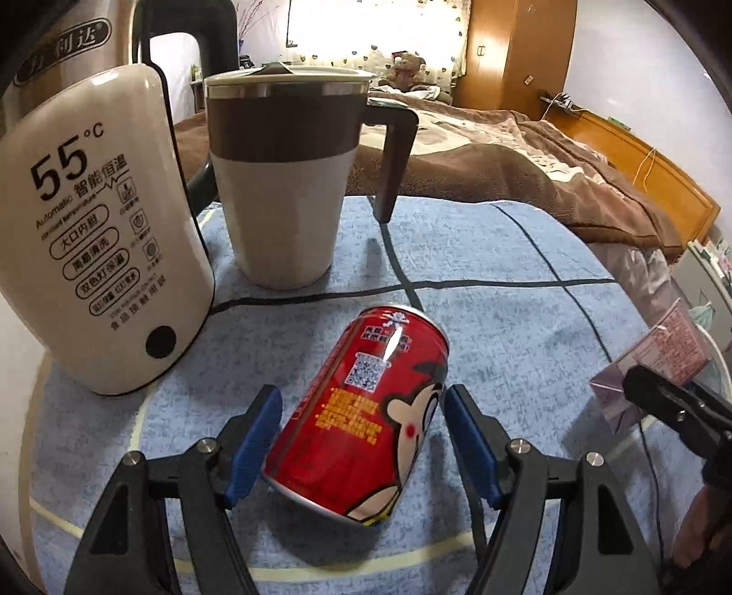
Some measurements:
Find the real distance, not the image one, between the point at (251, 284) and the blue tablecloth at pixel (503, 292). [inches]
Answer 'skip' if you can't see it.
7.1

How far off is the point at (159, 264) from whoever took this picture (inches)?
4.3

Can you see a mug? Answer yes or no.
yes

